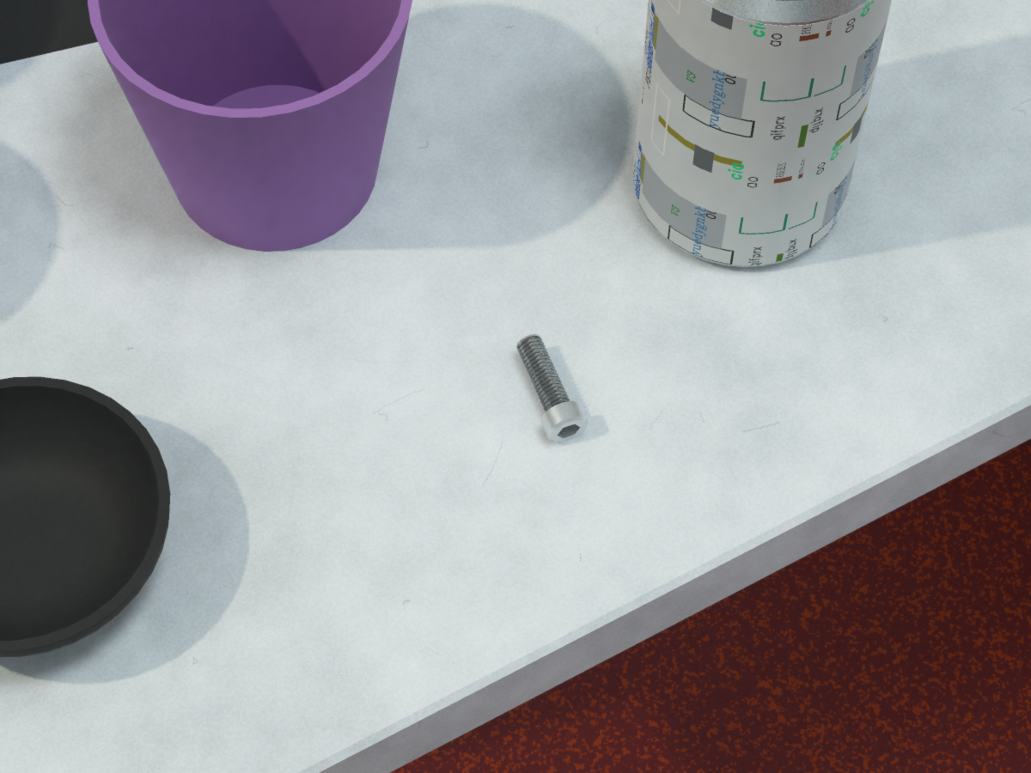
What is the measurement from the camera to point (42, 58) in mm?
742

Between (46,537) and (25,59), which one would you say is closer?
(46,537)

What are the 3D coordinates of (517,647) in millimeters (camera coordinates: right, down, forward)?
(1, 72, 640)

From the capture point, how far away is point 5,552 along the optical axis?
649 mm

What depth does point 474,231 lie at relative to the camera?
710 mm

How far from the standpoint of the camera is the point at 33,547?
0.65m

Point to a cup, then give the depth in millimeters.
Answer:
(260, 63), 725 millimeters

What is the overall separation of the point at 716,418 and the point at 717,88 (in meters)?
0.10

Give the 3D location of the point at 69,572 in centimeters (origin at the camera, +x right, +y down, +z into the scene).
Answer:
(-12.4, 5.2, 64.6)

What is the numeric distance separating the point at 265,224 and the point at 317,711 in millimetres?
149

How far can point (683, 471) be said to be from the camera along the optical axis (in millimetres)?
668

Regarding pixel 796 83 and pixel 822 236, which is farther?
pixel 822 236

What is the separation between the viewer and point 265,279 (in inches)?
27.57

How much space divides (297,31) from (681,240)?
0.441 feet

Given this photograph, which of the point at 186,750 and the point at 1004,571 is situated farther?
the point at 1004,571

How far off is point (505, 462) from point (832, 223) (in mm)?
126

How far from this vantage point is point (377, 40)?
2.260ft

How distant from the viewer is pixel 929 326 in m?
0.69
